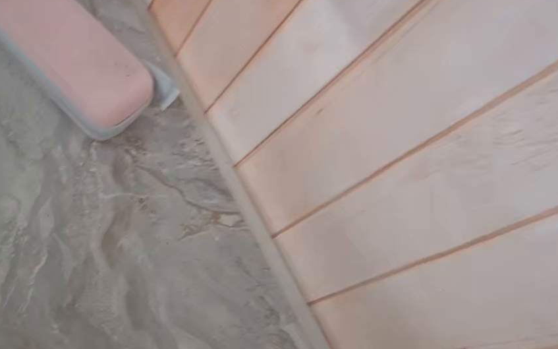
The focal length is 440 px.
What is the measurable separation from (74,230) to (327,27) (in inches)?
9.72

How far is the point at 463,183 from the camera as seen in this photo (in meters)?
0.355

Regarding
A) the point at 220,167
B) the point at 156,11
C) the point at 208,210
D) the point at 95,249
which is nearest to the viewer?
the point at 95,249

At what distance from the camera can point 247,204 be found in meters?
0.436

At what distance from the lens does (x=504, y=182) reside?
342 mm

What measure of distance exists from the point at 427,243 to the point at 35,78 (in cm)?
32.9

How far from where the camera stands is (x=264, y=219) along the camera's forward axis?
463 mm

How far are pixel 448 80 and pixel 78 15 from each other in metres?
0.281

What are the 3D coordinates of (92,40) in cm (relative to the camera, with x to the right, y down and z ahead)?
(-15.6, -10.7, 35.7)

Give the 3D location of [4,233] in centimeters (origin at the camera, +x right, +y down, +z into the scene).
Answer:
(-19.7, 3.8, 28.0)

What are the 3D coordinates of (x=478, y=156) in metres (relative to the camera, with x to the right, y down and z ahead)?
(0.119, -0.008, 0.347)

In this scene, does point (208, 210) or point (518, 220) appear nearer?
point (518, 220)

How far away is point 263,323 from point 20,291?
20.5 cm

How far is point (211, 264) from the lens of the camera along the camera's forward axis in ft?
1.243

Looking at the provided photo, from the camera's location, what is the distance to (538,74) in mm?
321

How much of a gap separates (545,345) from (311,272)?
16.7cm

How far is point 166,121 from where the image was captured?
0.417m

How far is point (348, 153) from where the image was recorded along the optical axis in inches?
15.73

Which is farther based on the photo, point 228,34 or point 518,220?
point 228,34

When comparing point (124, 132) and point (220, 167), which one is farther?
point (220, 167)

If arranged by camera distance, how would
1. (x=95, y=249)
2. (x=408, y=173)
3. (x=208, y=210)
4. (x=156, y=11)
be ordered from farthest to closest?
(x=156, y=11) > (x=208, y=210) > (x=408, y=173) > (x=95, y=249)

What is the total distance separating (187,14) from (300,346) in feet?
1.055

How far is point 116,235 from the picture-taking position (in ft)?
1.102
